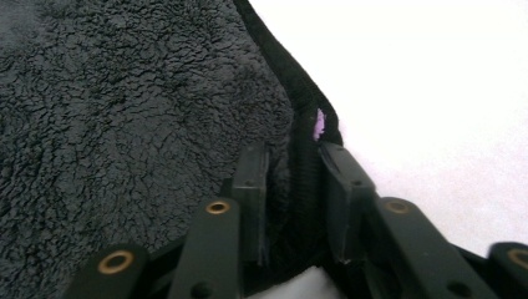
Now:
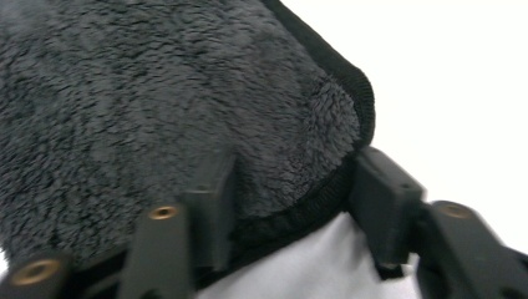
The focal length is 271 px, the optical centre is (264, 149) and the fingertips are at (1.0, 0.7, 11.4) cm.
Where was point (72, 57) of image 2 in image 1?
[53, 78]
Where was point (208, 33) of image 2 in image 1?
[192, 64]
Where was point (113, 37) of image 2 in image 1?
[97, 60]
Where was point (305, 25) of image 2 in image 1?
[291, 65]
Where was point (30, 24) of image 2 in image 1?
[17, 40]
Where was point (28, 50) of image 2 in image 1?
[10, 66]
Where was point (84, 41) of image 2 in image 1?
[67, 62]
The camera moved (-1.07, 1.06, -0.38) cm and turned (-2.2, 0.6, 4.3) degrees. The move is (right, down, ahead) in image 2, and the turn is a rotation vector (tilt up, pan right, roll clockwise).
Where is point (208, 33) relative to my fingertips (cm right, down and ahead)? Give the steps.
In image 1: (192, 64)
Lens distortion: small
Corrected for the turn = (192, 64) rotated by (2.2, -0.6, -4.3) degrees = (181, 58)
Disparity in x = 181 - 208 = -27 px
Pixels from centre = 181 - 264 = -83 px
Depth = (focal length × move right - pixels from centre × move ahead) / disparity = (271 × (-1.07) - (-83) × (-0.38)) / (-27) = (-289.97 - 31.54) / (-27) = -321.51 / (-27) = 11.9 cm
Right of the camera = (x - centre x) × depth / focal length = (208 - 264) × 11.9 / 271 = -2.5 cm
Down from the camera = (y - centre y) × depth / focal length = (33 - 149) × 11.9 / 271 = -5.1 cm
Offset = (right, down, depth) - fingertips = (-2.5, -5.1, 11.9) - (1.0, 0.7, 11.4) = (-3.5, -5.8, 0.5) cm
Between the fingers? no
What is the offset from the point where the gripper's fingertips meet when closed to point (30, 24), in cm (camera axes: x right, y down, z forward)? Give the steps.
In image 1: (17, 40)
Lens distortion: small
Corrected for the turn = (17, 40) rotated by (2.2, -0.6, -4.3) degrees = (0, 46)
Disparity in x = 0 - 30 = -30 px
Pixels from centre = 0 - 264 = -264 px
Depth = (focal length × move right - pixels from centre × move ahead) / disparity = (271 × (-1.07) - (-264) × (-0.38)) / (-30) = (-289.97 - 100.32) / (-30) = -390.29 / (-30) = 13.0 cm
Right of the camera = (x - centre x) × depth / focal length = (30 - 264) × 13.0 / 271 = -11.2 cm
Down from the camera = (y - centre y) × depth / focal length = (24 - 149) × 13.0 / 271 = -6.0 cm
Offset = (right, down, depth) - fingertips = (-11.2, -6.0, 13.0) - (1.0, 0.7, 11.4) = (-12.2, -6.7, 1.6) cm
Between the fingers? no
